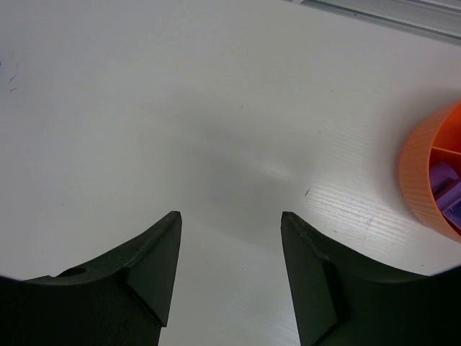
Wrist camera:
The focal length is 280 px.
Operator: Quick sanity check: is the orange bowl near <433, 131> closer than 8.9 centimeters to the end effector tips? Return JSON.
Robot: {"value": false}
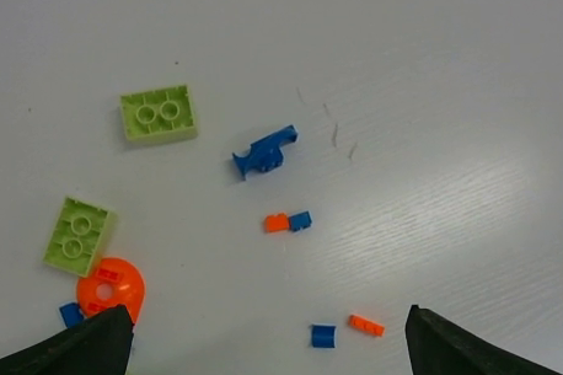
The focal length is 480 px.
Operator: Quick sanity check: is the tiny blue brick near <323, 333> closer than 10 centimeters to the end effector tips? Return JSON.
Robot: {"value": false}
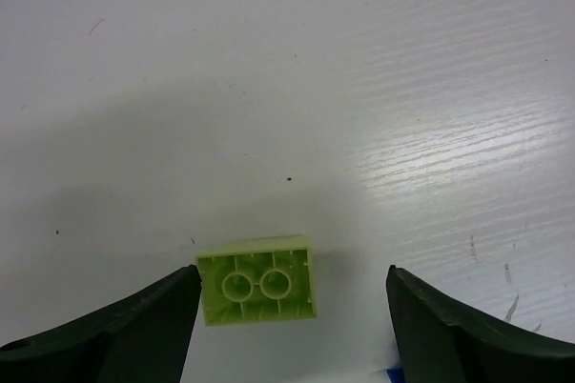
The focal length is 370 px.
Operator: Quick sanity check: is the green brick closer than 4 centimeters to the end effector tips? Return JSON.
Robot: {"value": true}
